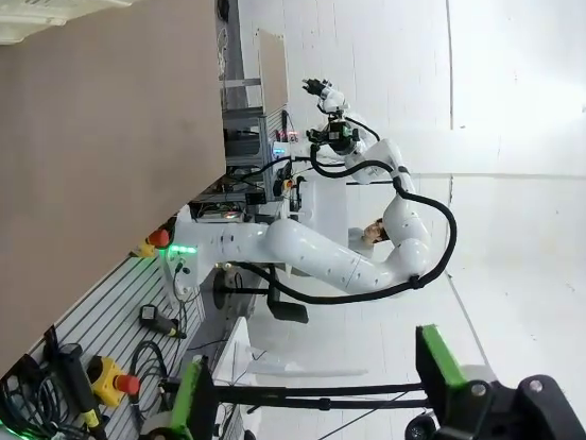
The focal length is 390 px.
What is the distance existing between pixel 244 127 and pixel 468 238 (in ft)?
9.975

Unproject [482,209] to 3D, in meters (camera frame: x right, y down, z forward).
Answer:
(2.247, -0.126, 4.183)

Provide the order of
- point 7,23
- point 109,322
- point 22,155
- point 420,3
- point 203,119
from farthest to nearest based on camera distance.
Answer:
point 420,3
point 203,119
point 109,322
point 22,155
point 7,23

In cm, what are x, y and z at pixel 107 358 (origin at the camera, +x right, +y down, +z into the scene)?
(-37.0, 27.7, 67.3)

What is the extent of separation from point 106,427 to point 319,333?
10.273ft

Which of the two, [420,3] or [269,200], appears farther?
[420,3]

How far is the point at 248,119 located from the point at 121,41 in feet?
7.494

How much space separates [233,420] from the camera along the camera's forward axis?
1.189 meters

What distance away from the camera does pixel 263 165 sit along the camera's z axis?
2.589 metres

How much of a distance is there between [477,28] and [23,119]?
14.744 feet

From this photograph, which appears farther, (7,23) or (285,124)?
(285,124)

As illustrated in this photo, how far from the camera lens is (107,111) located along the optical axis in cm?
54.0

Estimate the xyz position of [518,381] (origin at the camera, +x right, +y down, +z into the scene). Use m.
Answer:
(1.891, 1.330, 2.625)

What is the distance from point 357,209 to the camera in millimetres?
4617

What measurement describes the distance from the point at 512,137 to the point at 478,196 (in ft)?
2.641

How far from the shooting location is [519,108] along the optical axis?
3727 millimetres

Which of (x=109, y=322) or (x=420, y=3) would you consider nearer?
(x=109, y=322)

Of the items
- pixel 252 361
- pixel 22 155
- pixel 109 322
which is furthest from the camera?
pixel 252 361

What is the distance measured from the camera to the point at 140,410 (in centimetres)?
81.3

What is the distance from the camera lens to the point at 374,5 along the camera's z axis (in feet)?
12.504

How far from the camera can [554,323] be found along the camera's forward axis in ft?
10.135

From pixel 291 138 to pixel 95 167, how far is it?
100.67 inches

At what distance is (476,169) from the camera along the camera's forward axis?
4.091 metres
